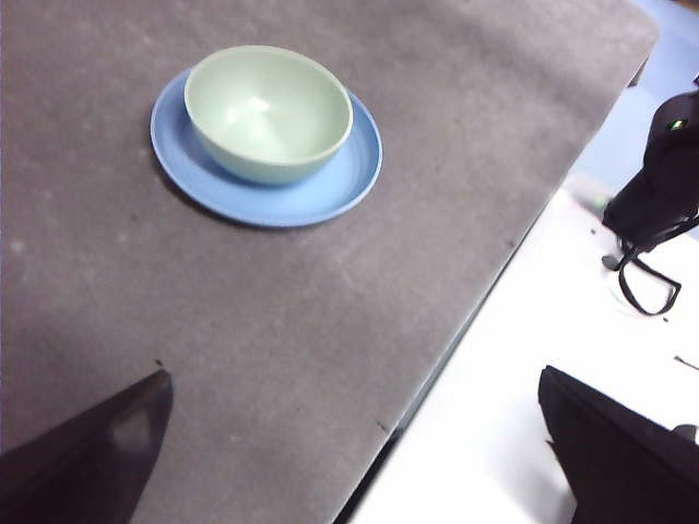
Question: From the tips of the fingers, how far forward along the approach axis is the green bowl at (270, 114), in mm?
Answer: Looks like 383 mm.

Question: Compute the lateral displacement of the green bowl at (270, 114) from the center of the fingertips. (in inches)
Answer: It comes to 3.3 in left.

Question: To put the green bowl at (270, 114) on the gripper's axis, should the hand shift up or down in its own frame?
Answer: Move the gripper up.

